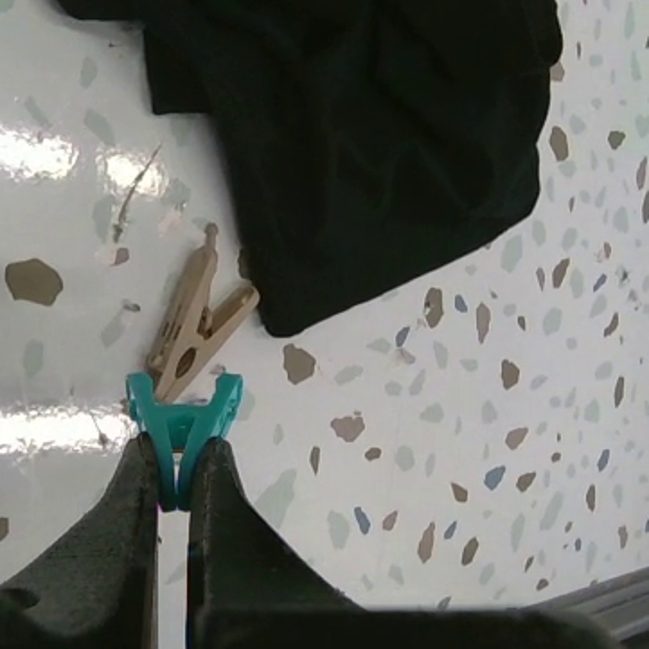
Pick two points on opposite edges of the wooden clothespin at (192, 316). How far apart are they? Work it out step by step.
Actual size ≈ 2.3 cm
Endpoints: (171, 304), (227, 337)
Apparent size = √((227 - 171)² + (337 - 304)²) = 65 px
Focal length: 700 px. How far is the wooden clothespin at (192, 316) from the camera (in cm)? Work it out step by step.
Distance = focal length × actual size / apparent size = 700 × 2.3 / 65 = 24.8 cm
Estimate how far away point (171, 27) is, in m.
0.211
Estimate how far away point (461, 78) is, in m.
0.265
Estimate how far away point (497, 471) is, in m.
0.383
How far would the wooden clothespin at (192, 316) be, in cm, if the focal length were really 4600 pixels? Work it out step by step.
Distance = focal length × actual size / apparent size = 4600 × 2.3 / 65 = 162.8 cm
